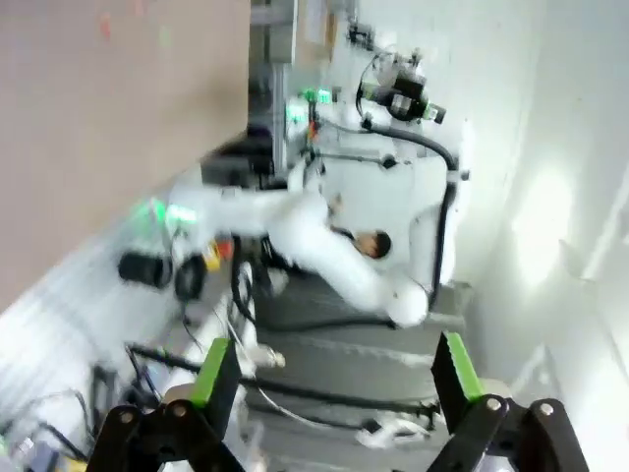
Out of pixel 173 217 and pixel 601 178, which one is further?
pixel 601 178

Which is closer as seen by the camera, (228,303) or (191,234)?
(191,234)

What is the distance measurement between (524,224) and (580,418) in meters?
1.760

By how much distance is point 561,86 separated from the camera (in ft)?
6.898

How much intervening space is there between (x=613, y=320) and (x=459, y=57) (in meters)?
2.468

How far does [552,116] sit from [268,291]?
307.4 centimetres

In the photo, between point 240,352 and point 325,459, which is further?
point 325,459

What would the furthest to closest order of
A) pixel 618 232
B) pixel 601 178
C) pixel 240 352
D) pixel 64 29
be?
pixel 601 178 → pixel 618 232 → pixel 240 352 → pixel 64 29

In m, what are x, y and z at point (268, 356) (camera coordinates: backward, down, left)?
(-1.294, 0.434, 0.176)

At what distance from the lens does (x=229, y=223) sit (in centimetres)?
86.3

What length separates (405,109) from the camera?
0.583 metres

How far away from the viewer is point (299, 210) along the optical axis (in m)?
0.810

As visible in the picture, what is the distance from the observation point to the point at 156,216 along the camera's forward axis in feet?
2.684

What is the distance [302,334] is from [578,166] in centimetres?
270.7

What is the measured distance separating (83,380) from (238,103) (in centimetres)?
75.1

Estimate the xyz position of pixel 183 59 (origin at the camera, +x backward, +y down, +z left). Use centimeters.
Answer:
(-57.3, -33.9, 24.6)

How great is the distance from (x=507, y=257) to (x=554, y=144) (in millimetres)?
1137

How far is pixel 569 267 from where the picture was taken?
190.4 cm

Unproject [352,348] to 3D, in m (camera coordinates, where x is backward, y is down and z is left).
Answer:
(-3.170, 0.984, -0.339)

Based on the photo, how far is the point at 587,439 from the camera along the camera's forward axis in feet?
4.091

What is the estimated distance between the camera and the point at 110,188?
461 millimetres

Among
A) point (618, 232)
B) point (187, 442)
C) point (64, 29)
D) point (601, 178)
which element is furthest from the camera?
point (601, 178)

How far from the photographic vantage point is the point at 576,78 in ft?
6.136
